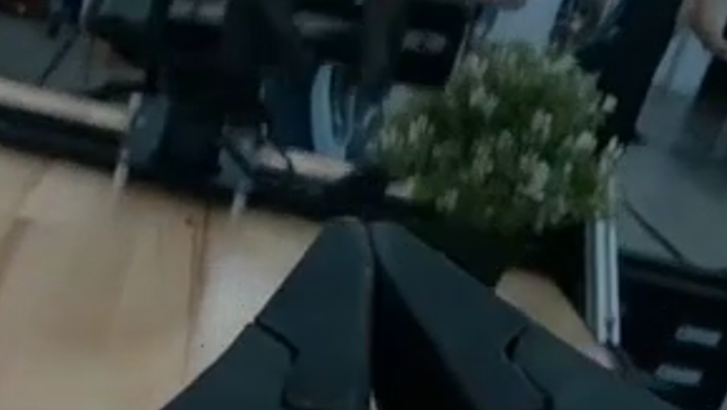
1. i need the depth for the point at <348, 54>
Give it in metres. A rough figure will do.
Estimated at 0.49 m.
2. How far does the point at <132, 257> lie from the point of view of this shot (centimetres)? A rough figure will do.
59 cm or so.
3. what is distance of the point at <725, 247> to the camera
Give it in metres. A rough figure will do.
I'd estimate 3.46 m.
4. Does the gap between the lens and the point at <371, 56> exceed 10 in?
yes
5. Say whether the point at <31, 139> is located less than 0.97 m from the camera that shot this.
yes
